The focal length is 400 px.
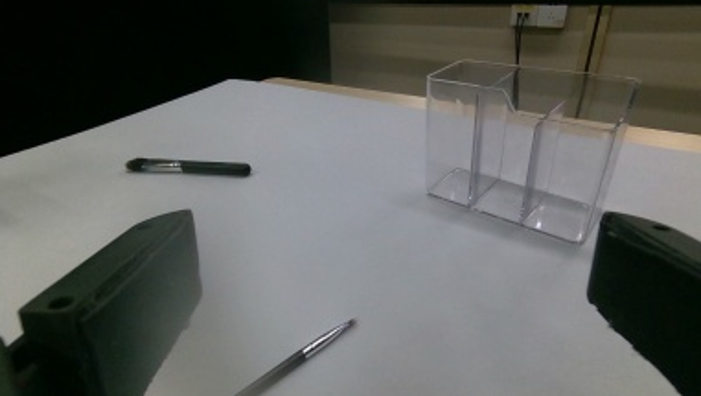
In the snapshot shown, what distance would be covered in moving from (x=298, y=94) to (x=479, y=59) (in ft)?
3.686

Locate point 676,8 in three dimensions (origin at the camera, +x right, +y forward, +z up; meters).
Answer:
(0.948, 1.141, 0.552)

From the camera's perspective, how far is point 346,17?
173.6 centimetres

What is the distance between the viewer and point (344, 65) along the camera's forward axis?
6.098 feet

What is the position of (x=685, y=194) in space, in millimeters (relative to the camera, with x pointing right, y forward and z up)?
(266, 311, 3)

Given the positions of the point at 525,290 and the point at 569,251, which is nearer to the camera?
the point at 525,290

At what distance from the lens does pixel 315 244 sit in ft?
0.972

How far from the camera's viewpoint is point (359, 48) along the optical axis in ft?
5.813

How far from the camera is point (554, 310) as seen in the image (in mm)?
225

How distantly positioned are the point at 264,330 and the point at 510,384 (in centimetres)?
13.4

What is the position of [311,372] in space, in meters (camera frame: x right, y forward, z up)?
(-0.020, 0.206, -0.090)

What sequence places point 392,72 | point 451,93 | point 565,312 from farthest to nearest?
point 392,72, point 451,93, point 565,312

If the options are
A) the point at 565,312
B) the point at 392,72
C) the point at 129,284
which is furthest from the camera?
the point at 392,72

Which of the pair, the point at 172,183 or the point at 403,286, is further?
the point at 172,183

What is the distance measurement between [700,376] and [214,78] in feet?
3.824

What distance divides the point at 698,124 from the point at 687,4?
22.84 inches

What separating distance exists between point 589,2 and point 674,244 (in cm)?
111.2

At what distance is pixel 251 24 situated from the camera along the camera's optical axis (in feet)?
3.741

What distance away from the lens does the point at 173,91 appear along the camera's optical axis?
99.7 cm

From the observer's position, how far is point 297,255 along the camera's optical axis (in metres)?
0.287

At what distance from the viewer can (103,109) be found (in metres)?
0.868

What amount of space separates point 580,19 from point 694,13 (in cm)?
28.8

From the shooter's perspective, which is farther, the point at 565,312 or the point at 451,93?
the point at 451,93
